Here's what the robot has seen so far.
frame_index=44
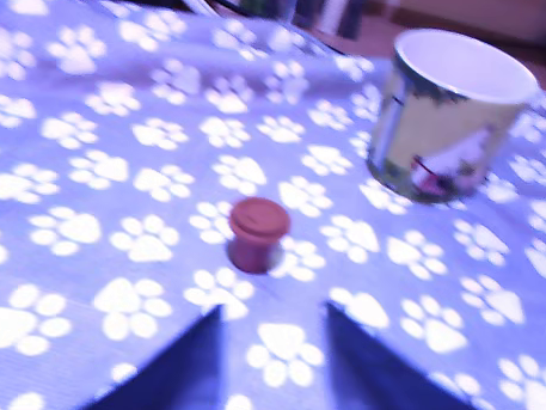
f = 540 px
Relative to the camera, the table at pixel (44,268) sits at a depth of 24.6 centimetres.
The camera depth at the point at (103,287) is 24.5 centimetres.
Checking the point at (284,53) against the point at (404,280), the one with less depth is the point at (404,280).
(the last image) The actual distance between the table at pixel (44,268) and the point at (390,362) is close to 19.5 centimetres.
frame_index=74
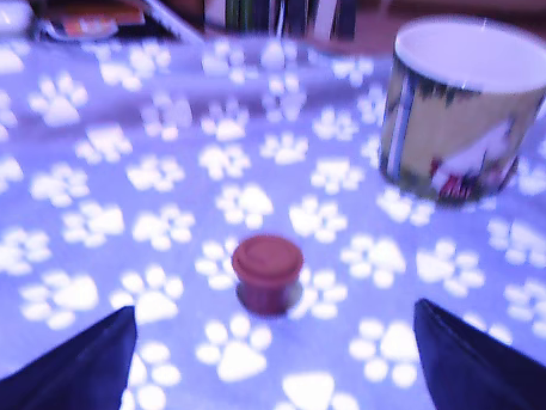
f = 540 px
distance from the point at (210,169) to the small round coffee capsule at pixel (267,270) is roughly 12.1 centimetres
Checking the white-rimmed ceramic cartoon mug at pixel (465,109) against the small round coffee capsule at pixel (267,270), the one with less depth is the small round coffee capsule.
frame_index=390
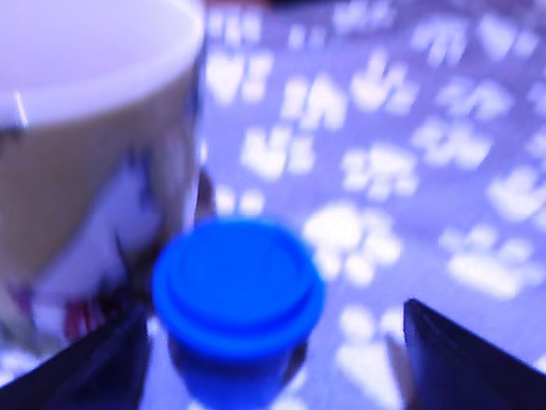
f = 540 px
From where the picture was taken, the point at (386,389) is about 14.0 centimetres away.
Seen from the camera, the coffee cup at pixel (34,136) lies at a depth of 9.1 centimetres.
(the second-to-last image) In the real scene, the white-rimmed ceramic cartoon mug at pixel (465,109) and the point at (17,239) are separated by 23.4 centimetres, point to point.
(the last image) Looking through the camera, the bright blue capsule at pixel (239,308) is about 10.6 centimetres away.
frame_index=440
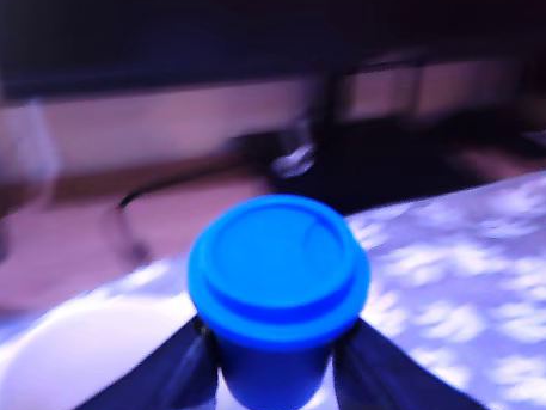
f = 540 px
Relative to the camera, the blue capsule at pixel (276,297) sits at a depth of 9.6 centimetres.
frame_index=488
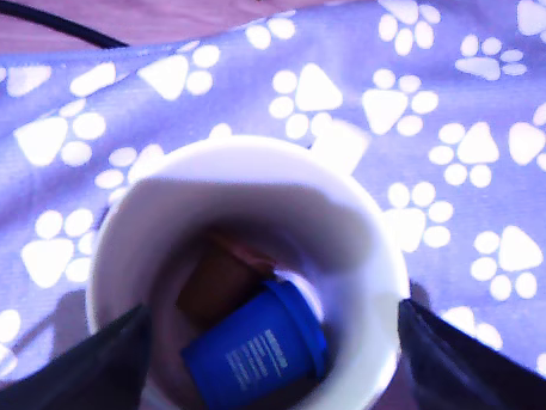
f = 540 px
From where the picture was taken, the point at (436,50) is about 25.6 centimetres away.
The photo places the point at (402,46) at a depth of 25.1 centimetres.
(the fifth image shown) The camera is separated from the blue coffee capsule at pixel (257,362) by 16.6 centimetres.
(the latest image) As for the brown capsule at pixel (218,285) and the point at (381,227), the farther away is the brown capsule at pixel (218,285).
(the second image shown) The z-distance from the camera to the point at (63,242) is 27.4 centimetres.
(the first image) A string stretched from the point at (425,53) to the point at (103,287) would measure 24.6 centimetres.
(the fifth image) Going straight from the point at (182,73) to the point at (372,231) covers 10.8 centimetres.
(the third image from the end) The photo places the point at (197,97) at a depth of 12.2 centimetres.
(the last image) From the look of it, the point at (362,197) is 15.2 centimetres from the camera.
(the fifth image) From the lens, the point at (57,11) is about 25.8 centimetres away.
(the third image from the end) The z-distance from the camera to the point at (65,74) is 16.0 centimetres.
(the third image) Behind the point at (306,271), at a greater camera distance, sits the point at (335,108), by 13.3 centimetres.
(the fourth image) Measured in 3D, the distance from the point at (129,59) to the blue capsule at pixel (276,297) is 27.8 centimetres.
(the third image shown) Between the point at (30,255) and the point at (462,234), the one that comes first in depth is the point at (30,255).
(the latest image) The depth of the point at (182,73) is 21.6 centimetres.
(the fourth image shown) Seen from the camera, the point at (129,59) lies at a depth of 33.6 centimetres.
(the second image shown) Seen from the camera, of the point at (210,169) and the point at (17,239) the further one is the point at (210,169).
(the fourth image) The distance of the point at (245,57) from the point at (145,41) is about 6.7 centimetres.
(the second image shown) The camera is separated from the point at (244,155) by 34.2 centimetres.
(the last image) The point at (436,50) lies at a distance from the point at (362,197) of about 13.5 centimetres.
